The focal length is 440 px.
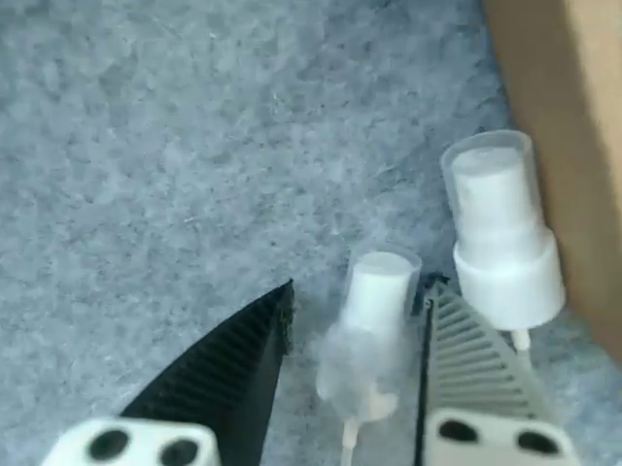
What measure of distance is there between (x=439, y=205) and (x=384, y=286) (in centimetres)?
2.5

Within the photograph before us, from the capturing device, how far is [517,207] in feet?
0.293

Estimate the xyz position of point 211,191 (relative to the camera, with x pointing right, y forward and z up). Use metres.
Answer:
(-0.025, 0.112, 0.011)

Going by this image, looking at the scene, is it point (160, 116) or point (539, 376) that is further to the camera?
point (539, 376)

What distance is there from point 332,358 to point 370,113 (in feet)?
0.200

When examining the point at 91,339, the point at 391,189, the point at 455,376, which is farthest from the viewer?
the point at 91,339

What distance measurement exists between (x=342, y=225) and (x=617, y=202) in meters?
0.062

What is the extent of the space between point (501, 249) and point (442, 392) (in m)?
0.032

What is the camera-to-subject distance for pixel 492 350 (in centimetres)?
9.2

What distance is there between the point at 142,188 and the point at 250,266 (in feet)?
0.112

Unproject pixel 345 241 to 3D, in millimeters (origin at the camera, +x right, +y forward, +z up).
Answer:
(9, 114, -2)

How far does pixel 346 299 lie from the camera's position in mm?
112

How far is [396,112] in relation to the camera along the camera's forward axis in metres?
0.101

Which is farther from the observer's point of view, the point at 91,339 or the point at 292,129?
the point at 91,339

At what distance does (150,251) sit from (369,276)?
6.0 cm

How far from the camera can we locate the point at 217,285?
4.80 inches

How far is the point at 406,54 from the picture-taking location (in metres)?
0.096

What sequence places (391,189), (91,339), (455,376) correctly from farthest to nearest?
(91,339) > (391,189) > (455,376)

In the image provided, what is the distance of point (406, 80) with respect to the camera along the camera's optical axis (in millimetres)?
98

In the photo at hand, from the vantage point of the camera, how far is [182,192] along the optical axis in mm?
112

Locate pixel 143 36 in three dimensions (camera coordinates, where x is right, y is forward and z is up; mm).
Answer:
(-38, 99, 44)

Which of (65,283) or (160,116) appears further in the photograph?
(65,283)

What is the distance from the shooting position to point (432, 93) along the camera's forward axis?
3.90 inches
